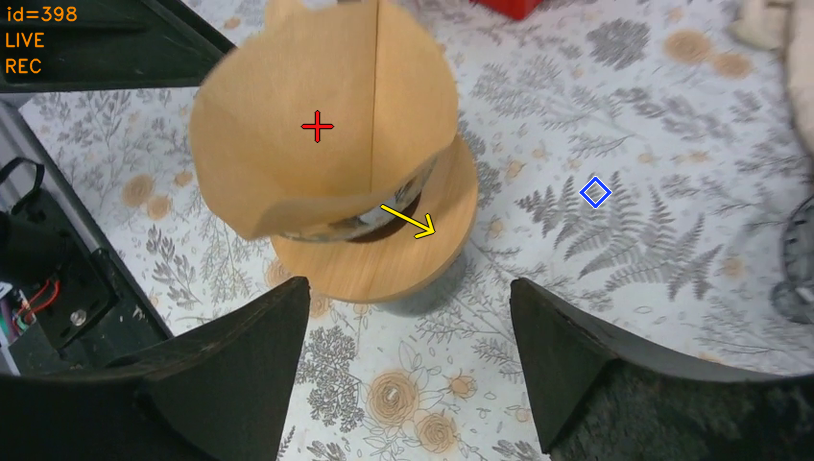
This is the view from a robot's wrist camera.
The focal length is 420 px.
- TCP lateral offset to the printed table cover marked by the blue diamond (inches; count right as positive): 6.2
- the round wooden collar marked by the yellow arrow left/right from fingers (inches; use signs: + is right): 0.5
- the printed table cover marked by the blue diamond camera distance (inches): 13.8
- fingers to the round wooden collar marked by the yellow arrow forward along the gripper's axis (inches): 2.2
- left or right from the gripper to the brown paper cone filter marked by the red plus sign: left
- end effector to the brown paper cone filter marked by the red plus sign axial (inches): 3.6
